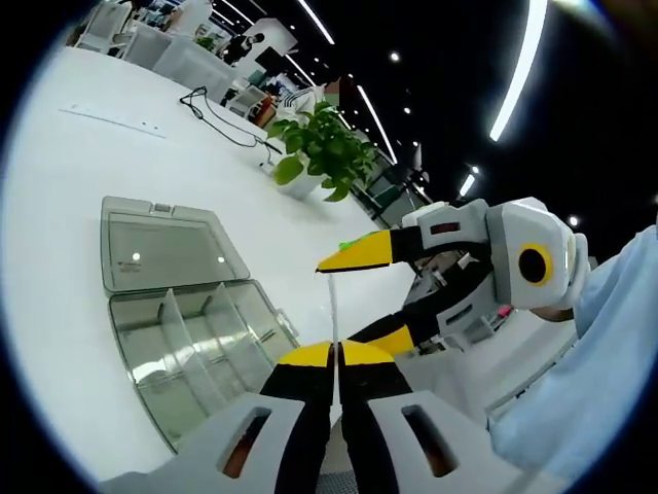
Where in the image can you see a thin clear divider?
(333, 305)

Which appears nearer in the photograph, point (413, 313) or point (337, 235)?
point (413, 313)

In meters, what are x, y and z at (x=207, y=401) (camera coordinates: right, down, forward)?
(-0.107, 0.131, 0.122)

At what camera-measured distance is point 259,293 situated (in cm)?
21.6

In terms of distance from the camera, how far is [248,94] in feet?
6.680

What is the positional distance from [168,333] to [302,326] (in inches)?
7.51

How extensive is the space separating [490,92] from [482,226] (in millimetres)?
3389

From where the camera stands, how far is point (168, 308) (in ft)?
0.427

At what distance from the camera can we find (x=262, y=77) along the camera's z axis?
103.62 inches

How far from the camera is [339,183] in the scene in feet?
2.043

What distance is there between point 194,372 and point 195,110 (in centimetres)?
74.9

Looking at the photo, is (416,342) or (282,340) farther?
(282,340)

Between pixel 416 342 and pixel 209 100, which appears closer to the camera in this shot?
pixel 416 342

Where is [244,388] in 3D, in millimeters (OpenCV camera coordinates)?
(-86, 135, 160)

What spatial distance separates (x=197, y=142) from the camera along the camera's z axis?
0.406 meters

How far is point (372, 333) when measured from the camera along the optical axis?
13.3cm

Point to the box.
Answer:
[134,355]

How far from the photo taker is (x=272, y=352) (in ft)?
0.682

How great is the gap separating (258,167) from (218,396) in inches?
24.38
